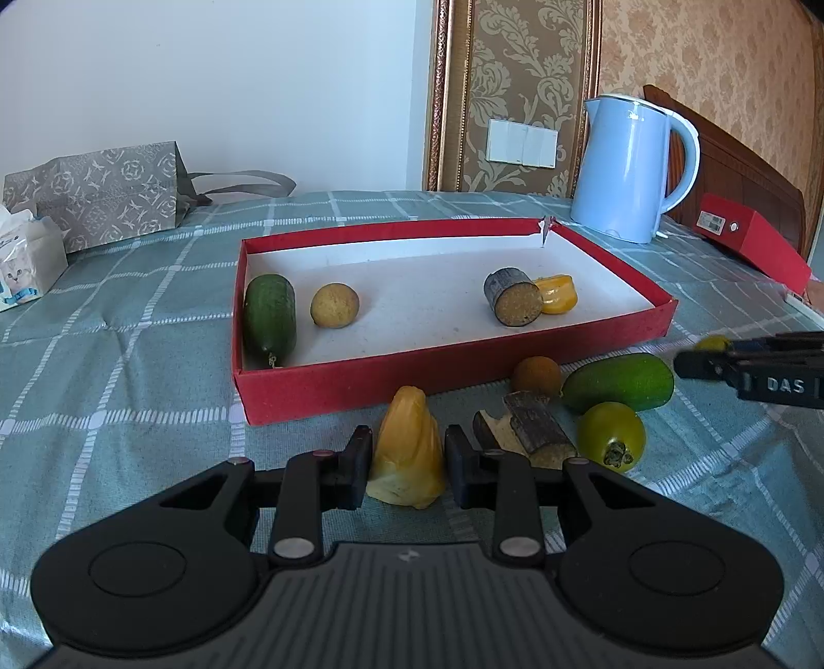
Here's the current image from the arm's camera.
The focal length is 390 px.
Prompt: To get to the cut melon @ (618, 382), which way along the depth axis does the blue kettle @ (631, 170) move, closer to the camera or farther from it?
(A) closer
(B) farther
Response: A

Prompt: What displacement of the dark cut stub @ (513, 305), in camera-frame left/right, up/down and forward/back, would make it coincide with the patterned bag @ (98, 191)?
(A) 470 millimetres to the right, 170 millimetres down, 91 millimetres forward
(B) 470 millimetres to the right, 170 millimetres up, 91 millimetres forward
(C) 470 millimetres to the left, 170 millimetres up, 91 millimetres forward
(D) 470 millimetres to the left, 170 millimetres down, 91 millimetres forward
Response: C

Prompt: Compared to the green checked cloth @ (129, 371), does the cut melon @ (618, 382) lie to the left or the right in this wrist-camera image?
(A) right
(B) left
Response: A

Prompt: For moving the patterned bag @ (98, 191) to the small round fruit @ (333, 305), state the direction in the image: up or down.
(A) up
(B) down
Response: B

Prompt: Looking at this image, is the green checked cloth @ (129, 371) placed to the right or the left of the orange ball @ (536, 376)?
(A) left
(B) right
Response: A

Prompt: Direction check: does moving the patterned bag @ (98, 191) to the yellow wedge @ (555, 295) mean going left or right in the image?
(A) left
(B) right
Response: B

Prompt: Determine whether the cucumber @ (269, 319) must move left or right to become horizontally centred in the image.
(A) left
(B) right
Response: B

